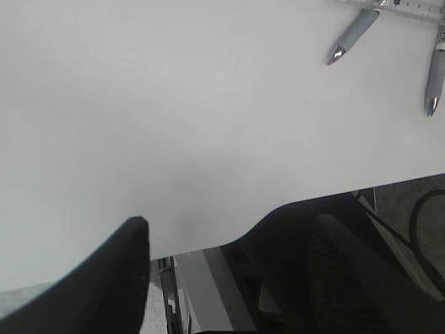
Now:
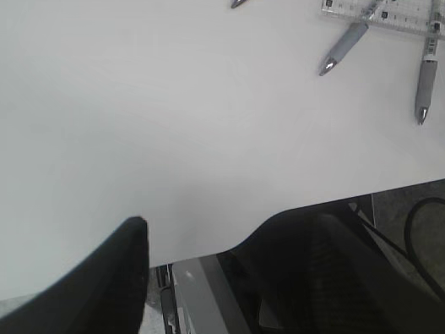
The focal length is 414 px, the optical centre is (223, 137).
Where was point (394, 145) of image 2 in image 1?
[402, 137]
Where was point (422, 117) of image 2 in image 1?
[432, 108]
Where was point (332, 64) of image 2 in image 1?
[340, 53]
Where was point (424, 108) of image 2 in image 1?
[434, 99]
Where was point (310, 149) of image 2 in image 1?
[315, 140]
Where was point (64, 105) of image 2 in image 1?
[61, 93]
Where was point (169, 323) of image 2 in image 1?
[169, 302]
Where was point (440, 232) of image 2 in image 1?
[440, 217]
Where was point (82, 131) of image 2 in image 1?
[80, 121]
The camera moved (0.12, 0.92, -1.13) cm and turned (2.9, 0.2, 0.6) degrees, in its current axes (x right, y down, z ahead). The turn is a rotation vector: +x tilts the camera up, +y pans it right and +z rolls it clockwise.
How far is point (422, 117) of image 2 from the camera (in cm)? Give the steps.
Match in image 1: (432, 108)
Lens distortion: small
Corrected for the turn = (432, 108) rotated by (-2.9, -0.2, -0.6) degrees = (429, 127)
Shift in y = 127 - 117 = 10 px
Pixels from centre = 127 - 137 = -10 px
Depth = (focal length * move down - pixels from centre * move ahead) / shift = (414 * 0.92 - (-10) * (-1.13)) / 10 = (380.88 - 11.3) / 10 = 369.58 / 10 = 37.0 cm
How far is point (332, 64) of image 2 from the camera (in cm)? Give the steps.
Match in image 1: (340, 53)
Lens distortion: small
Corrected for the turn = (340, 53) rotated by (-2.9, -0.2, -0.6) degrees = (337, 73)
Shift in y = 73 - 64 = 9 px, too small to triangulate
Depth by eye: about 34.7 cm
